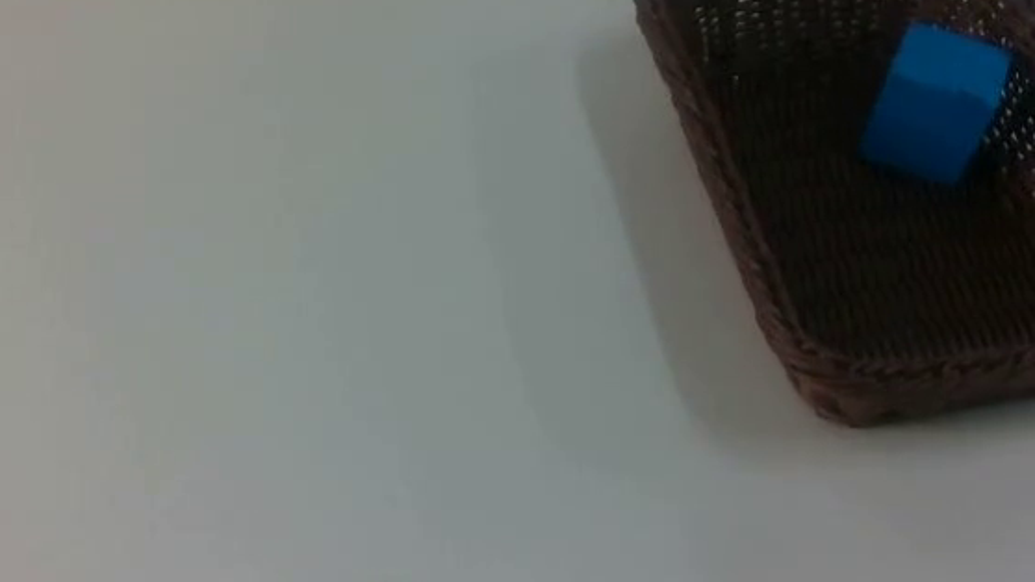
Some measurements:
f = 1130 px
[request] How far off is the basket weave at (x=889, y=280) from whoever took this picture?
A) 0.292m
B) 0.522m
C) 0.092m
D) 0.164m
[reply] B
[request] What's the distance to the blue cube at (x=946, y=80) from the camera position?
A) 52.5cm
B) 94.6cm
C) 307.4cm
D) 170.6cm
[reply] A
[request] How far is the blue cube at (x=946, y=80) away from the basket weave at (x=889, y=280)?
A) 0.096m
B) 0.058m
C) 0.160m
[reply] A
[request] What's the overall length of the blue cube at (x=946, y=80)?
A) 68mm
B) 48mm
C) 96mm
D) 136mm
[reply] A
